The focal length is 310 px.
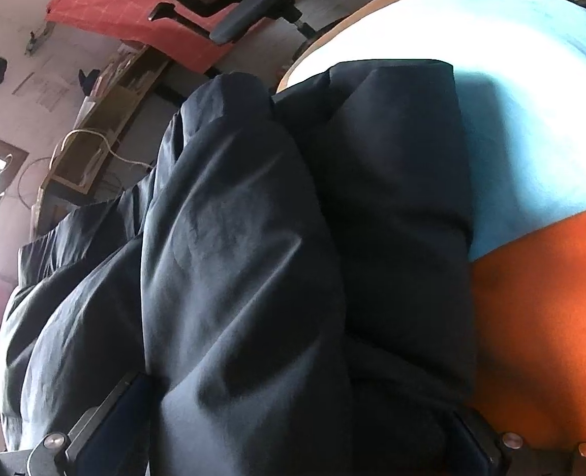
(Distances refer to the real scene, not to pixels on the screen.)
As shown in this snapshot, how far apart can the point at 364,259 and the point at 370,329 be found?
2.2 centimetres

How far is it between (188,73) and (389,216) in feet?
5.947

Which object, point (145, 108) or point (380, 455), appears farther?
point (145, 108)

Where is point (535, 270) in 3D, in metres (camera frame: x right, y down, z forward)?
(0.086, 0.008, 0.086)

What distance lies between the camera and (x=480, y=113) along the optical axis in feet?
0.364

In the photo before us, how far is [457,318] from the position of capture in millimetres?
82

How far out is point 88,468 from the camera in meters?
0.051

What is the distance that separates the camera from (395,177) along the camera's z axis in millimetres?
94

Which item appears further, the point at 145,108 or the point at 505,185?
the point at 145,108

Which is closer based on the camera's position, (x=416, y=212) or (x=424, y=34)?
(x=416, y=212)

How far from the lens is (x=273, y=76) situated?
1578 mm

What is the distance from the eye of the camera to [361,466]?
0.067 m

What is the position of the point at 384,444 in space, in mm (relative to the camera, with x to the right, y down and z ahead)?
(27, 56, 70)

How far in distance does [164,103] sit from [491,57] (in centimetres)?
186.6

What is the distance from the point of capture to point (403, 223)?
9.1cm

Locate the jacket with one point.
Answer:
[247,262]

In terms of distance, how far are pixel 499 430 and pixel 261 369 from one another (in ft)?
0.264

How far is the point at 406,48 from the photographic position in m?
0.148
